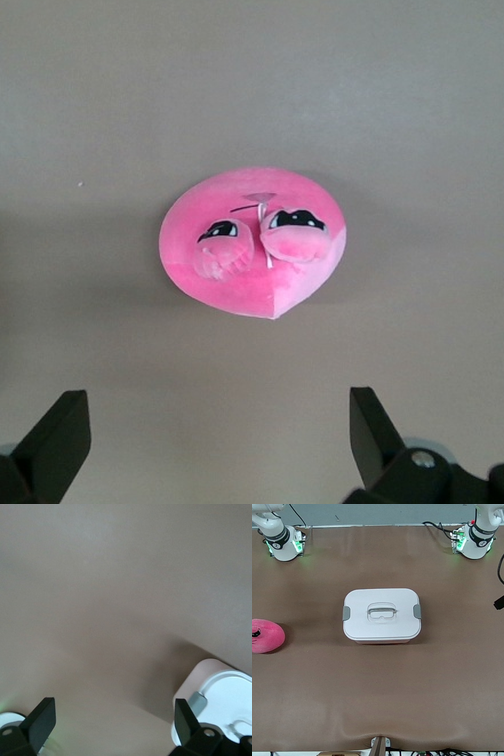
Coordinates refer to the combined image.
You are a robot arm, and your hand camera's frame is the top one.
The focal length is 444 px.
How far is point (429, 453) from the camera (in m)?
0.11
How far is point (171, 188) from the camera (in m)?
0.51
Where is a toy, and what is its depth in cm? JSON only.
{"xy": [253, 240], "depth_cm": 35.4}
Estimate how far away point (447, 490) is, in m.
0.10
